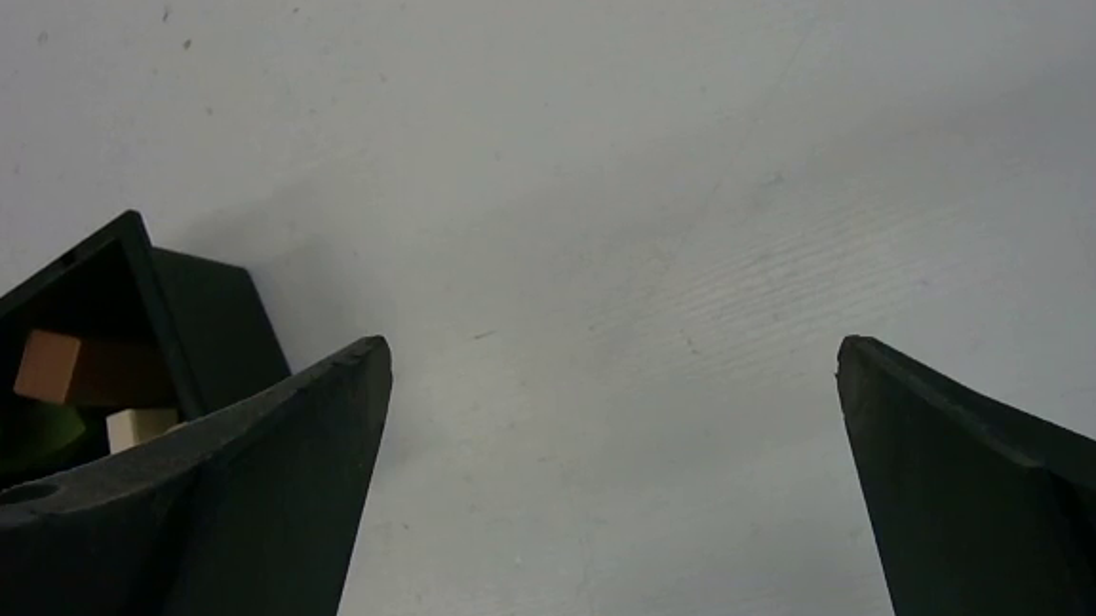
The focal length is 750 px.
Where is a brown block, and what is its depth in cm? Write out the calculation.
Pixel: (65, 369)
Edges: (92, 406), (101, 340)
Apparent size = sqrt((101 - 92)^2 + (406 - 340)^2) = 67 px
Physical size: about 3.0 cm
Depth = focal length * physical size / apparent size = 750 * 3.0 / 67 = 33.6 cm
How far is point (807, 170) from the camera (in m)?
0.32
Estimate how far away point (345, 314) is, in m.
0.36
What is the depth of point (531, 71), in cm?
36.1
